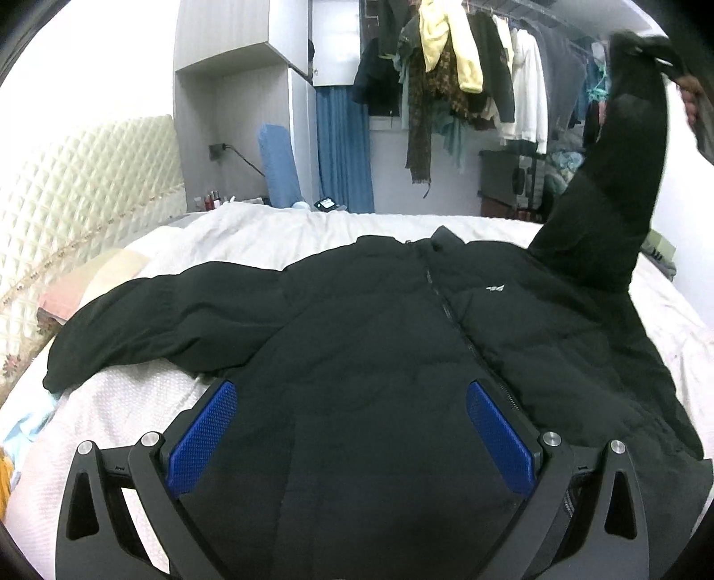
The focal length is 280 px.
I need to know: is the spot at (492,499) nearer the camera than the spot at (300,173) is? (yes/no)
yes
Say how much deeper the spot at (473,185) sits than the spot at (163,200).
48.8 inches
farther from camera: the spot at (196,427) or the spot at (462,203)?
the spot at (462,203)
